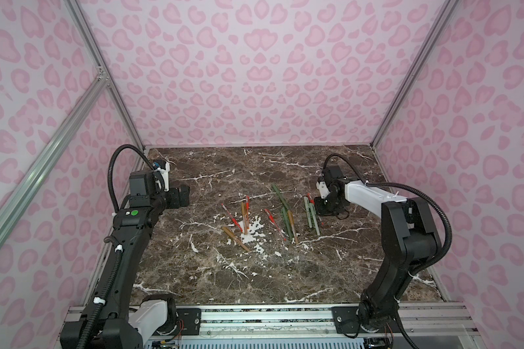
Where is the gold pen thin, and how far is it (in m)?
(290, 212), 0.986 m
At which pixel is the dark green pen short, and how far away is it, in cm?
(284, 214), 97.4 cm
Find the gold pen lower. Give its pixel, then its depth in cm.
(229, 233), 93.2 cm
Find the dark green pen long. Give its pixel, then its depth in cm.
(273, 184), 107.0 cm
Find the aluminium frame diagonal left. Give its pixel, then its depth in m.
(77, 112), 0.787 m
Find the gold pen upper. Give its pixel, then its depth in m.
(243, 206), 1.004 m
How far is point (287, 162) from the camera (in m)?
1.164
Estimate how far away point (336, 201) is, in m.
0.797
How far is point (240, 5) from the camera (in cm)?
81.0
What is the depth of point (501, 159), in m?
0.666
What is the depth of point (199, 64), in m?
0.952
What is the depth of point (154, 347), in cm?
73.4
